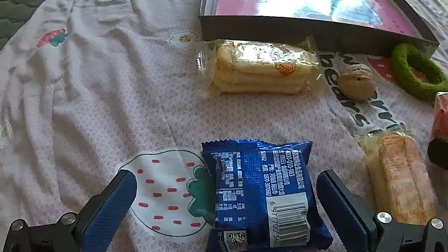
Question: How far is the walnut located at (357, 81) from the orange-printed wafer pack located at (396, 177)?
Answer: approx. 8.9 cm

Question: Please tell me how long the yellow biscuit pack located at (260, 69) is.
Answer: approx. 9.7 cm

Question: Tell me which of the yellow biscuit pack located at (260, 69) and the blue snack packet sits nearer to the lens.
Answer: the blue snack packet

